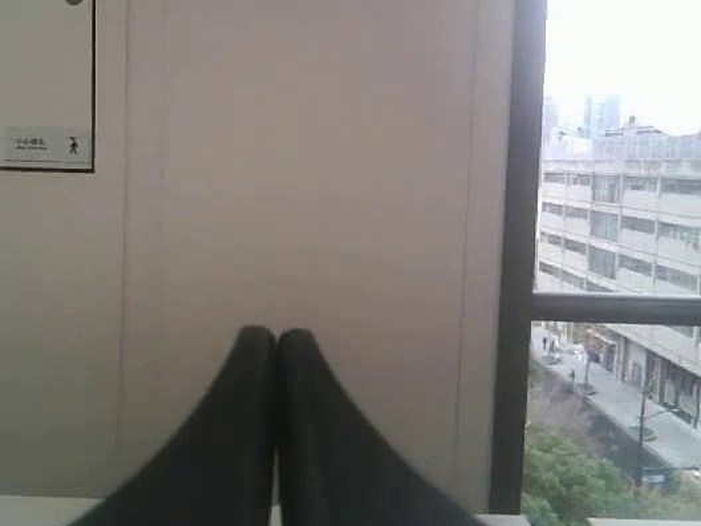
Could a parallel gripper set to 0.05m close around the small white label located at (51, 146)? no
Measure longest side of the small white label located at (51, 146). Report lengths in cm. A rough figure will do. 14cm
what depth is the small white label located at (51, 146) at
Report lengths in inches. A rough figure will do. 43in
